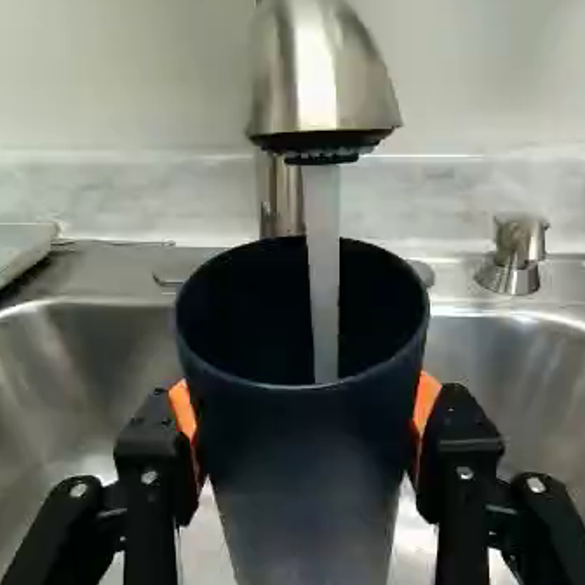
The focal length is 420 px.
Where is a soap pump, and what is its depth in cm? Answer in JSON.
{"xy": [514, 251], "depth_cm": 34.7}
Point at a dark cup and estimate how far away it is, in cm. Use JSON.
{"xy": [296, 505], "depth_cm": 11.2}
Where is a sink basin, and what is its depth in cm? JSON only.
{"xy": [566, 436], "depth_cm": 33.5}
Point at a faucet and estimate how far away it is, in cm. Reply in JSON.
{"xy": [322, 61], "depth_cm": 11.5}
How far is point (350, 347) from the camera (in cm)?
17.2
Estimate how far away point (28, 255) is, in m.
0.401
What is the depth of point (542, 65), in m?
0.373
